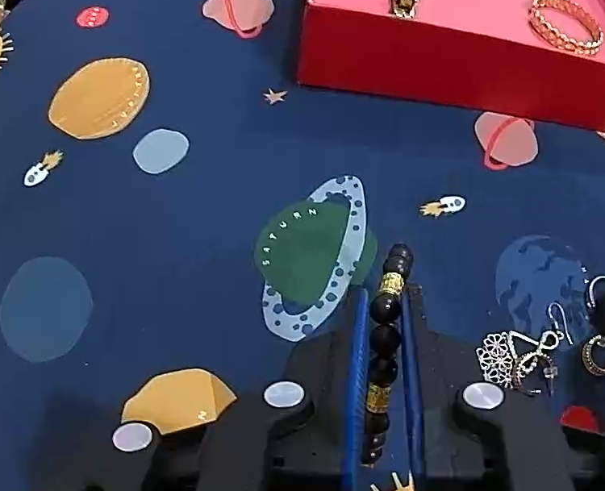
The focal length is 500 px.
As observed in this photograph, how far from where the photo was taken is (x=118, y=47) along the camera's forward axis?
236 mm

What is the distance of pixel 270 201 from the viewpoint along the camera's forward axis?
0.203 meters

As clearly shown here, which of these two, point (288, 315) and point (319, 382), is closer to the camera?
point (319, 382)

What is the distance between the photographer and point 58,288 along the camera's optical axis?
176mm

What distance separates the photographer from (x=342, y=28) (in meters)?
0.196

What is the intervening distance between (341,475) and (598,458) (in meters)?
0.039

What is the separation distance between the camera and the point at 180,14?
252mm

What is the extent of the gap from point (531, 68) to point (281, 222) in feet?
0.443

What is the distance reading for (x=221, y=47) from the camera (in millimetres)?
241

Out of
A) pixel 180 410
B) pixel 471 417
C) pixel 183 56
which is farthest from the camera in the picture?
pixel 183 56

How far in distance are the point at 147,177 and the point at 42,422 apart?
108 mm

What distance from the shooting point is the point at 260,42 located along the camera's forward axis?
0.246m

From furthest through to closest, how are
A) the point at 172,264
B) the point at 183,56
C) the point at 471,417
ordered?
the point at 183,56, the point at 172,264, the point at 471,417

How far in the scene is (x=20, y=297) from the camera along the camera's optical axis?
172 millimetres

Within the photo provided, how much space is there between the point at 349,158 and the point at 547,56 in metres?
0.104

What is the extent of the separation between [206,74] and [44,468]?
18.9 cm

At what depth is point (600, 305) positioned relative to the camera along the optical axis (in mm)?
168

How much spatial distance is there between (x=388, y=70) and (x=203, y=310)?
134 millimetres

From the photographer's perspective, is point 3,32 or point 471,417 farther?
point 3,32

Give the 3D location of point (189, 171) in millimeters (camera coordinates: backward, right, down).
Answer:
(-206, -48, -30)

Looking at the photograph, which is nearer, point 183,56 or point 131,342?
point 131,342

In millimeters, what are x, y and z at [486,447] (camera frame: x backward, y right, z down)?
(-71, 27, 33)

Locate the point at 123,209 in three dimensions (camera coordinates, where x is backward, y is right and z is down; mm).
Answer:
(-194, -74, -13)
